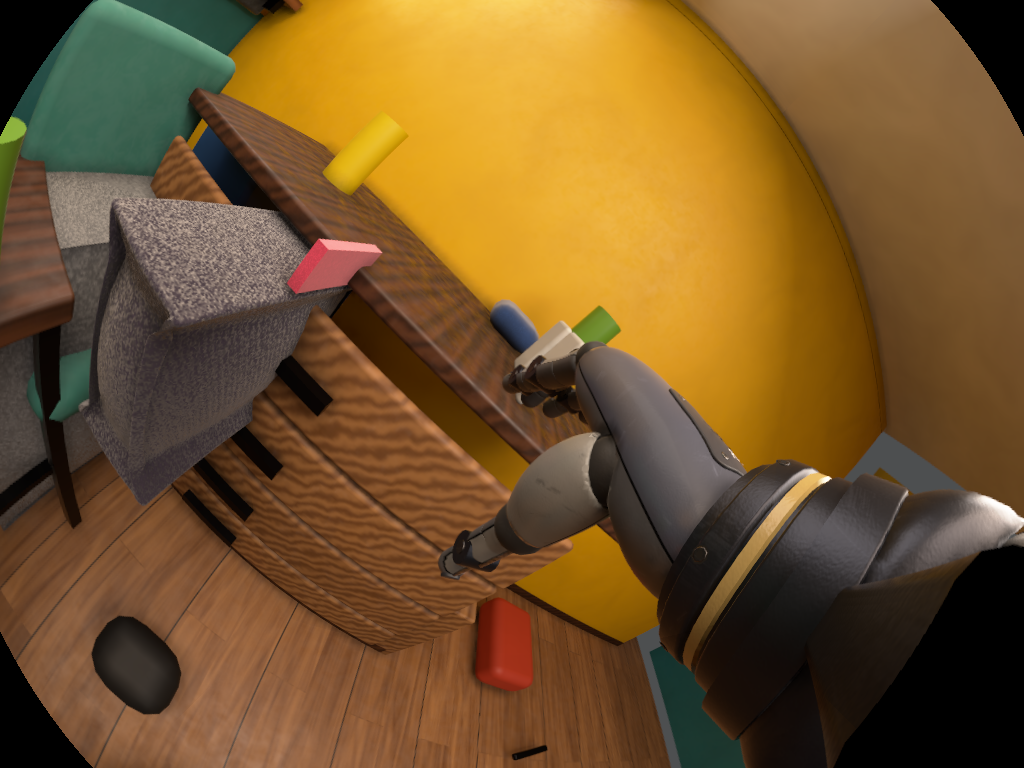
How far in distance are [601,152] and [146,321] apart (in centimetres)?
133.5

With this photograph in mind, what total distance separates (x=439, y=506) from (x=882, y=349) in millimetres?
2531

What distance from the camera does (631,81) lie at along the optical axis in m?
0.910

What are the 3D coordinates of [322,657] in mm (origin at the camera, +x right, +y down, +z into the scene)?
(-598, 863, 718)

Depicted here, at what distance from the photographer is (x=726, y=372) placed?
130.7 cm

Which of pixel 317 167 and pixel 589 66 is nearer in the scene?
pixel 317 167

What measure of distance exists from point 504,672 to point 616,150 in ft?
6.790

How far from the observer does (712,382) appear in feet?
4.338

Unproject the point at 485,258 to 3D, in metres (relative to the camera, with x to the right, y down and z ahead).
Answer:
(-0.094, -0.448, 1.165)

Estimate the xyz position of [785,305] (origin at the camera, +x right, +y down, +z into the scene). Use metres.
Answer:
(1.261, -0.362, 1.199)

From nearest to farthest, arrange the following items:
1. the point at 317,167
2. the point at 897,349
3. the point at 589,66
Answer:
1. the point at 317,167
2. the point at 589,66
3. the point at 897,349

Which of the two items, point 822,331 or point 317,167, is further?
point 822,331

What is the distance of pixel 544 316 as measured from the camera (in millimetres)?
1235

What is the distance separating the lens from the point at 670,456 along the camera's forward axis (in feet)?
0.257

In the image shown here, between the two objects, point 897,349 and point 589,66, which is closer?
point 589,66

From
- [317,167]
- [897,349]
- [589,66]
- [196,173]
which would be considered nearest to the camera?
[196,173]

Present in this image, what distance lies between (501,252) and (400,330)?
2.517 ft

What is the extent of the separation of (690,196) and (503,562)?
1.381 meters

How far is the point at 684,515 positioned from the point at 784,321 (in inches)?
67.66

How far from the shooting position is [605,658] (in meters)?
1.808

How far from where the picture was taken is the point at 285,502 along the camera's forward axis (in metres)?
0.630

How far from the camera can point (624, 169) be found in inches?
41.18

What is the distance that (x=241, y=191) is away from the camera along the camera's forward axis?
643mm
